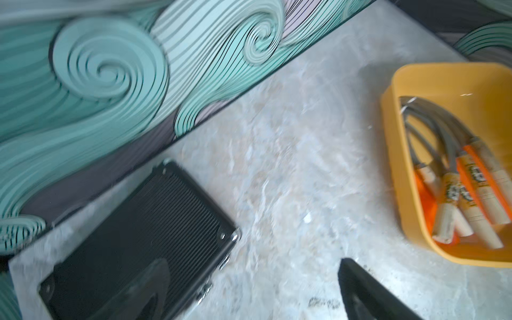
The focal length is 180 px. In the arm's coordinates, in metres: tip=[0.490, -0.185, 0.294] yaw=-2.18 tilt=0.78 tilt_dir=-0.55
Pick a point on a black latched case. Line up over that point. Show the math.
Black latched case: pixel (95, 290)
Where the gripper would land: (261, 235)
Error right in the image ~ -0.276 m
Error up in the image ~ -0.077 m
Image right, in the arm's axes = (cos(yaw), sin(yaw)) = (cos(-2.18), sin(-2.18)) = (-0.572, -0.820)
Image up, in the arm's axes = (-sin(yaw), cos(yaw)) = (0.820, -0.572)
Move = error right * image right + error up * image up = -0.276 * (-0.572, -0.820) + (-0.077) * (0.820, -0.572) = (0.095, 0.270) m
New position = tip + move = (0.490, -0.185) + (0.095, 0.270) = (0.585, 0.085) m
Length of the move = sqrt(0.095**2 + 0.270**2) = 0.286 m
Lined up before the move (within 0.02 m)? 0.286 >= 0.02, so no
